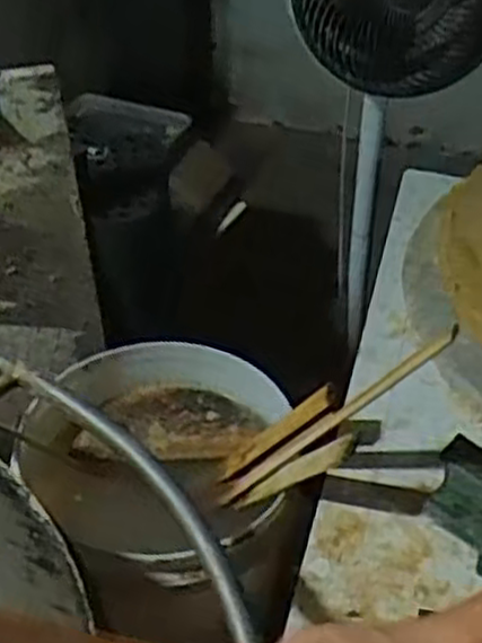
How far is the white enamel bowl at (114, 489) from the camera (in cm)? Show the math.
Edge pixels: (24, 411), (287, 411)
Physical size ≈ 27.7 cm
Size in the image = 287 - 24 = 263 px
Focal length ≈ 850 px
Depth = focal length · physical size / size in the image = 850 · 27.7 / 263 = 89.5 cm
